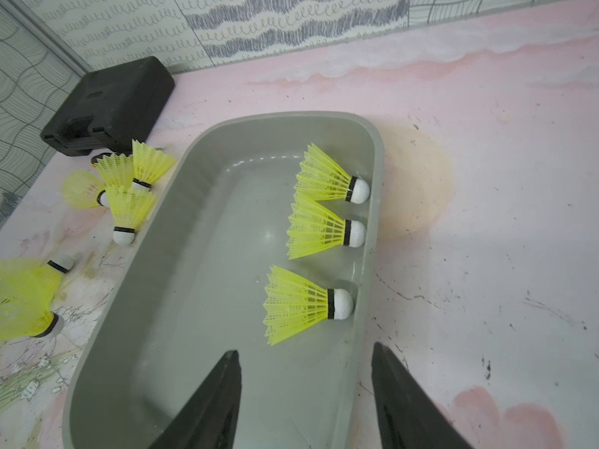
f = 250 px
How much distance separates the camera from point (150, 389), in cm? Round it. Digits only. 27
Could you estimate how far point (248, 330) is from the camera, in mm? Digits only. 266
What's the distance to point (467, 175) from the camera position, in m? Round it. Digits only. 0.26
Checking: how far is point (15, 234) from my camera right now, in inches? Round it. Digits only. 20
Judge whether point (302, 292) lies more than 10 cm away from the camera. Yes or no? Yes
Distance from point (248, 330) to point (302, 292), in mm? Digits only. 84
